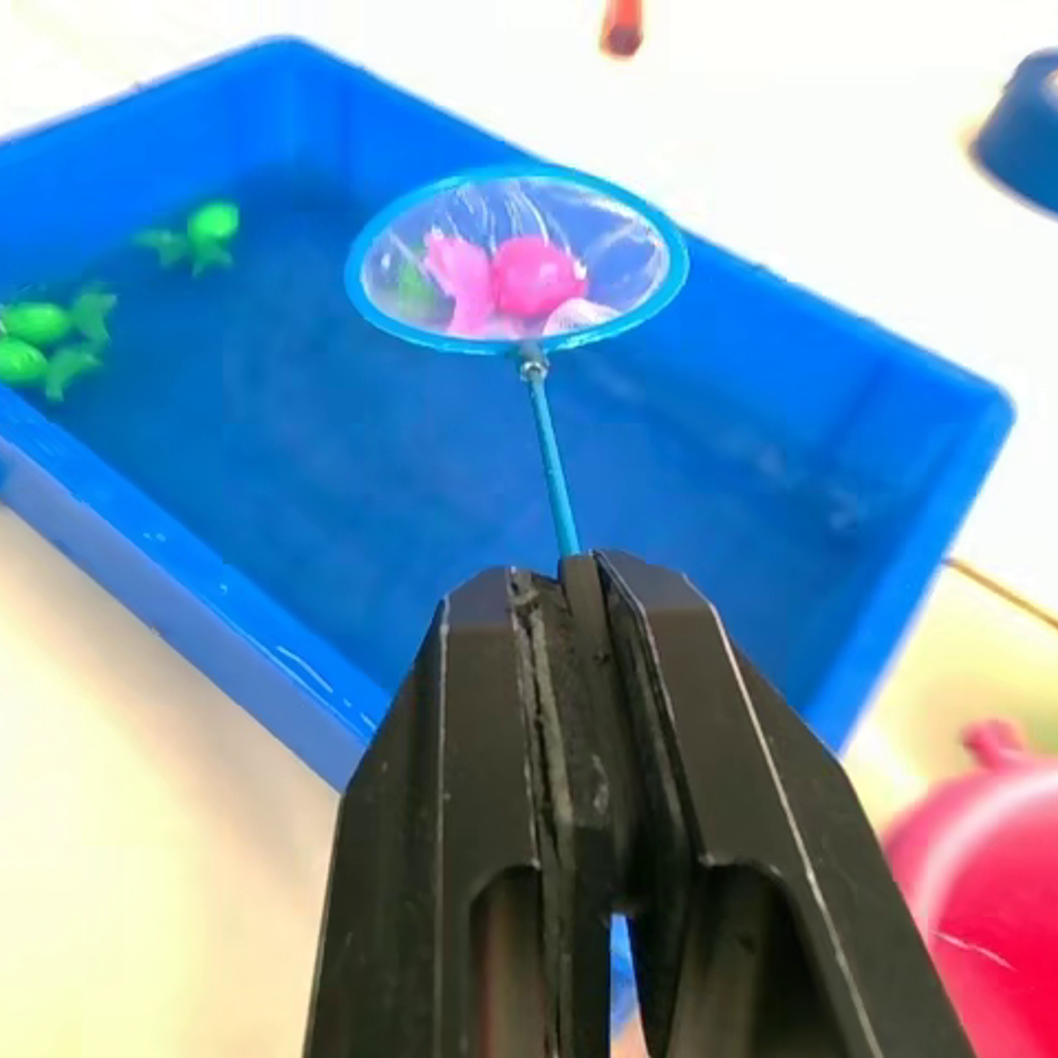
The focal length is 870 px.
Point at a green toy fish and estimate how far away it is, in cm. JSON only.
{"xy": [212, 225], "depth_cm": 33.5}
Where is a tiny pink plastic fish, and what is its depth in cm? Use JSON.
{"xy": [457, 263], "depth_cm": 20.5}
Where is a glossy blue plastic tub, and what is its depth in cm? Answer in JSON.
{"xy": [761, 441], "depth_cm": 30.4}
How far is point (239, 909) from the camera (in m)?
0.215
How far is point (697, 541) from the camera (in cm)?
28.5
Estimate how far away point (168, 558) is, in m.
0.187
